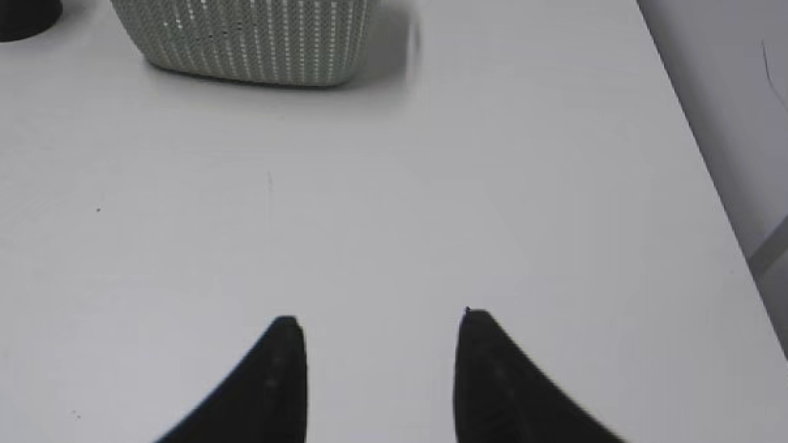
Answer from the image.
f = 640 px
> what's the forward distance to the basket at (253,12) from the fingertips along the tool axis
0.365m
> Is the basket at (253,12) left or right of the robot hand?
Left
